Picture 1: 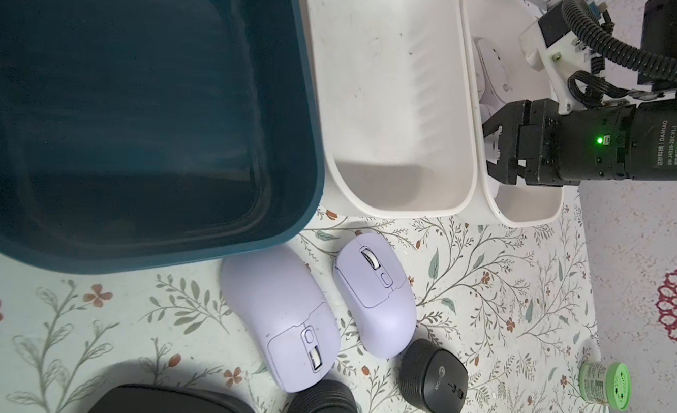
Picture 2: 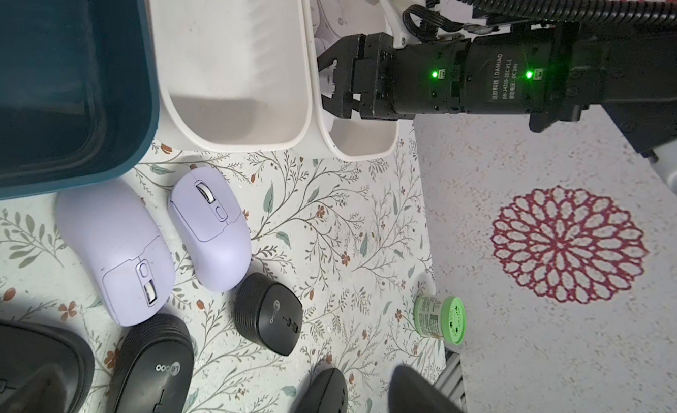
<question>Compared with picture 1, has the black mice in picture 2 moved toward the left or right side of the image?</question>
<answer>Left.</answer>
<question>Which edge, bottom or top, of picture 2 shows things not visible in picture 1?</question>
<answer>Bottom.</answer>
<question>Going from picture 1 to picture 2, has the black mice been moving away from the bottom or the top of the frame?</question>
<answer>The bottom.</answer>
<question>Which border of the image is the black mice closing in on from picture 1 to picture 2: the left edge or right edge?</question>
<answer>Left edge.</answer>
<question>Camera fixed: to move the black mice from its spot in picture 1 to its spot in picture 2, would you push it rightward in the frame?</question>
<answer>No.</answer>
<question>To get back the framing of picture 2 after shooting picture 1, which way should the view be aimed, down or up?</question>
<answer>Down.</answer>
